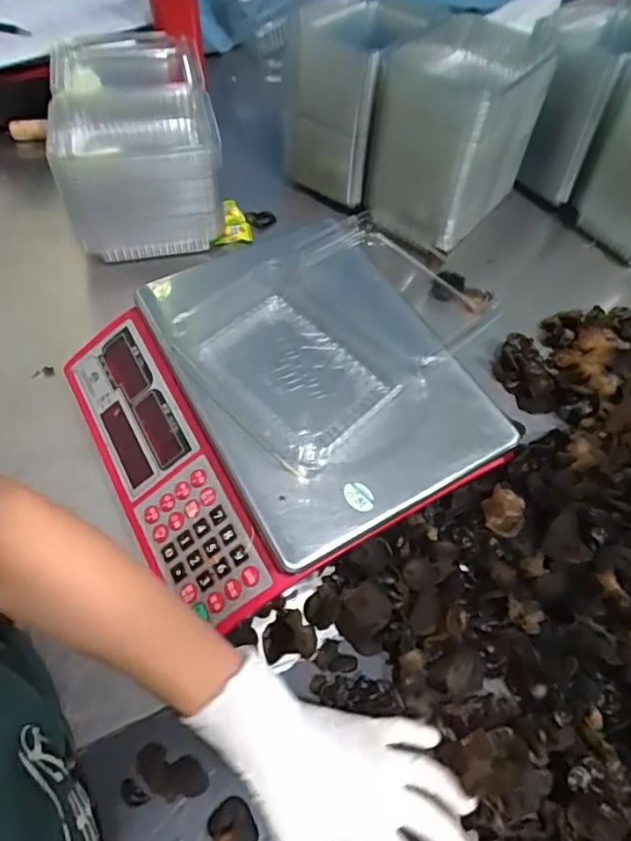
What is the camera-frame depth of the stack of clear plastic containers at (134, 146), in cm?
70.6
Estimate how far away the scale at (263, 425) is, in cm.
51.1
